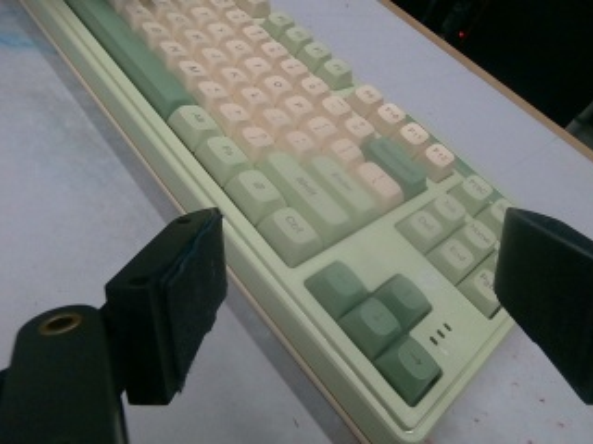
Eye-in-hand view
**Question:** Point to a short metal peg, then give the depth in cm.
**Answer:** not in view

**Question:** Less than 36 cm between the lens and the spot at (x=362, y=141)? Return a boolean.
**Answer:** true

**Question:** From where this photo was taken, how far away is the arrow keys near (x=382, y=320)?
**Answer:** 14 cm

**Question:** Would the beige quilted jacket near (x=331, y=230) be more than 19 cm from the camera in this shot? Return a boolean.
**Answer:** beige quilted jacket not found

